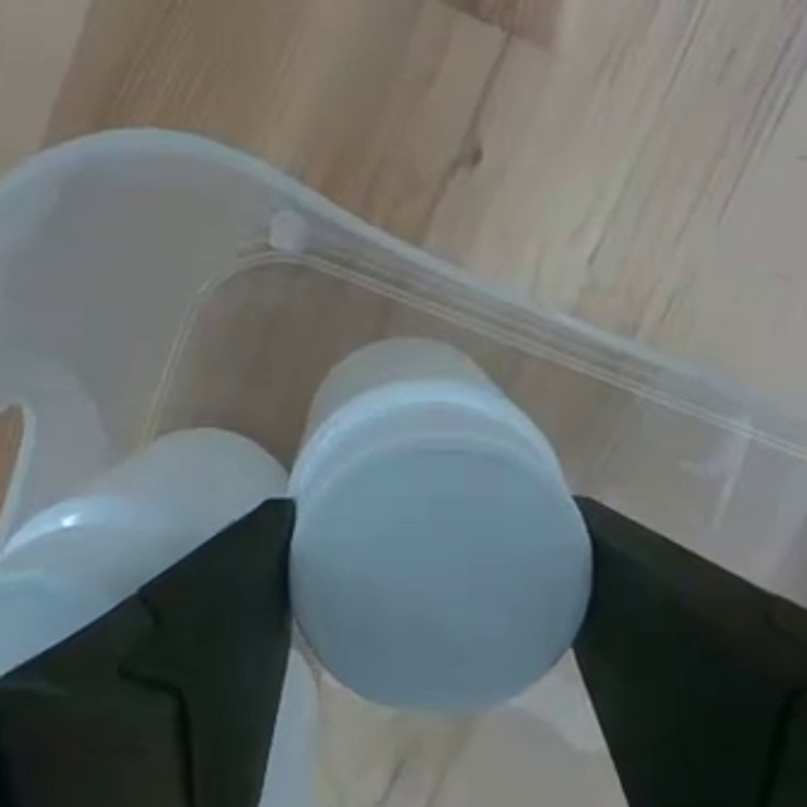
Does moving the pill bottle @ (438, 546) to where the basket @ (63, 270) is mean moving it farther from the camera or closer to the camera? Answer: farther
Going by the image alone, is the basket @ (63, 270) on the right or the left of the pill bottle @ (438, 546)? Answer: left
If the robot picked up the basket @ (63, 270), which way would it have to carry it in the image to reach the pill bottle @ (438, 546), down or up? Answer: down
